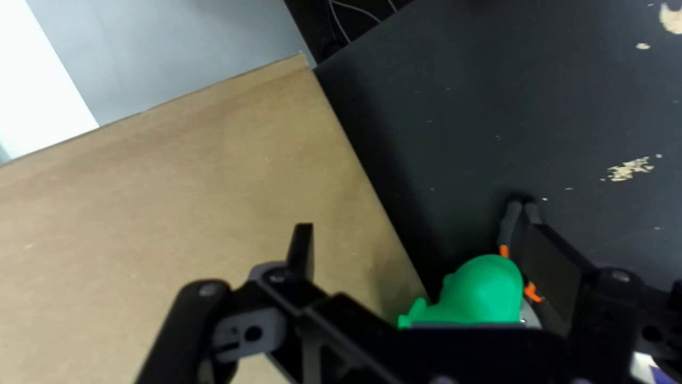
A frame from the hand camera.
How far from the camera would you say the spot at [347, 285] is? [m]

approximately 0.323 metres

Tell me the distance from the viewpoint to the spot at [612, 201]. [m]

approximately 0.314 metres

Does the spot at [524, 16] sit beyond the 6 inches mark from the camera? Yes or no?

yes

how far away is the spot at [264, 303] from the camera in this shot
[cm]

approximately 11.0 centimetres

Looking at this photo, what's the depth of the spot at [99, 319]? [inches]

approximately 8.5 inches

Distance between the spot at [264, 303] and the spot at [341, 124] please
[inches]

approximately 11.6 inches

